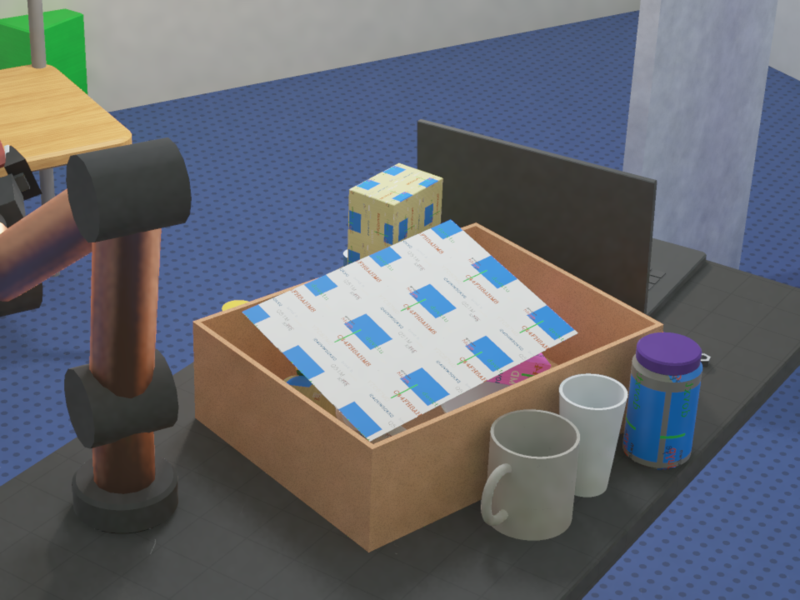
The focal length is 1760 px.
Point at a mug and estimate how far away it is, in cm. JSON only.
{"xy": [528, 482], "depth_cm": 170.2}
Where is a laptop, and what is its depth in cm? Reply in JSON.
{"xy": [559, 212], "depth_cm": 209.4}
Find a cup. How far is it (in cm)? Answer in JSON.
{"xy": [594, 426], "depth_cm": 175.1}
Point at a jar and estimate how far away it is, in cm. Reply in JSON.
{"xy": [662, 400], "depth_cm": 180.4}
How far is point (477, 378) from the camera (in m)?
1.82
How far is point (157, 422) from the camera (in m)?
1.69
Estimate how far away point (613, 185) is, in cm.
203.5
